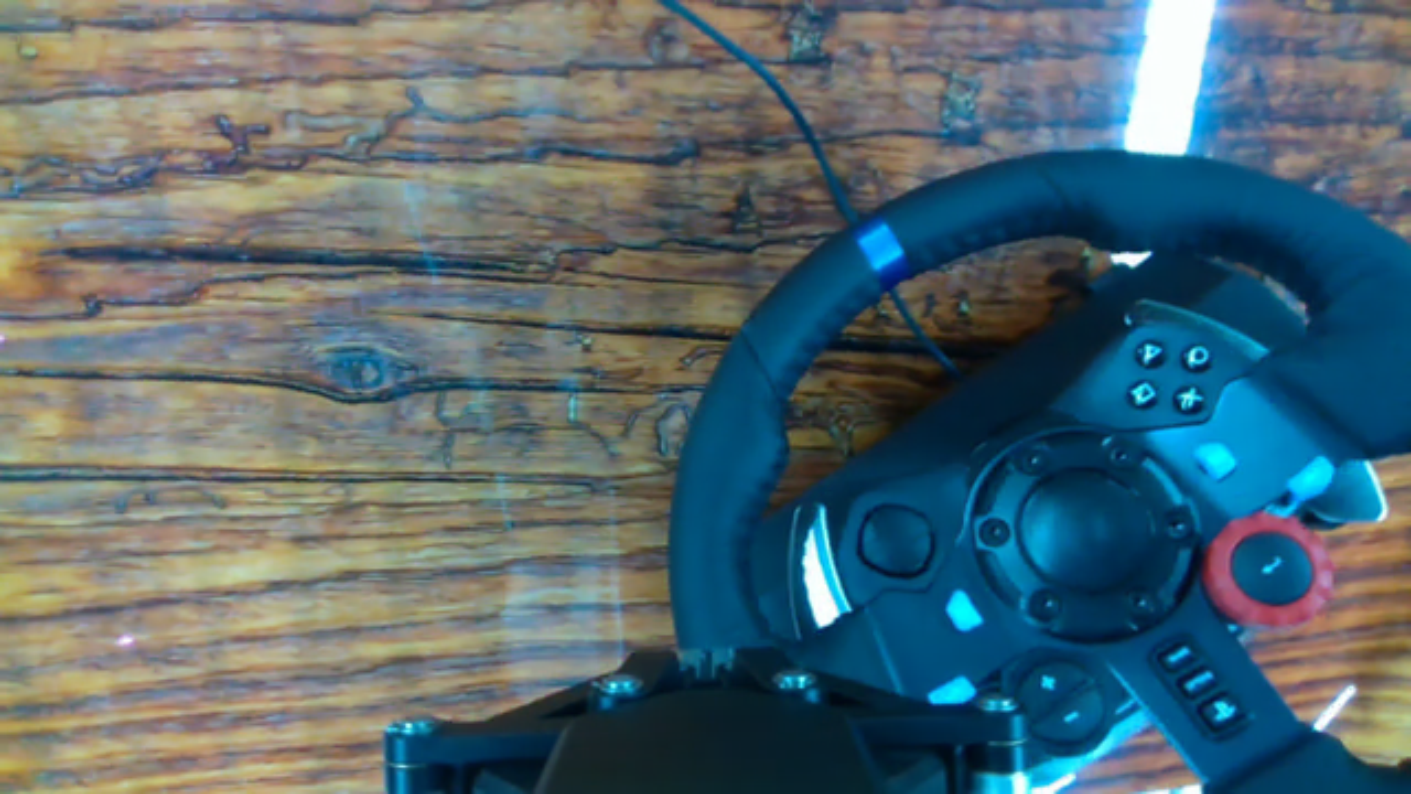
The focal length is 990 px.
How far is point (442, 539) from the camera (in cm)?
45.9
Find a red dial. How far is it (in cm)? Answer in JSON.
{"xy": [1266, 574], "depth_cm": 30.4}
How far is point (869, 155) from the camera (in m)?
0.444
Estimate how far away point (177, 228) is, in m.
0.397
